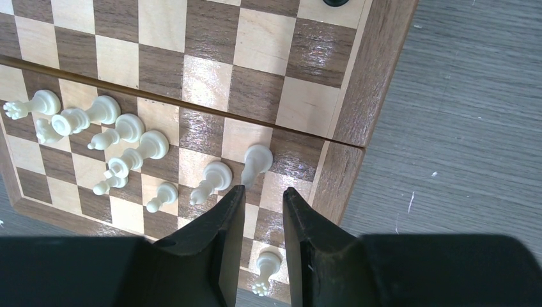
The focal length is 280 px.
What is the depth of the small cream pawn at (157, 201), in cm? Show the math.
True size ≈ 2.4 cm
Endpoints: (148, 211), (174, 186)
Size in the image = √((174 − 148)² + (211 − 186)²) = 36 px
Distance = focal length × true size ÷ size in the image = 280 × 2.4 ÷ 36 = 18.7 cm
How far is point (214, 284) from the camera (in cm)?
6.5
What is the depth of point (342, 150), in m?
0.16
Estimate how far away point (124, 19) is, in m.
0.16
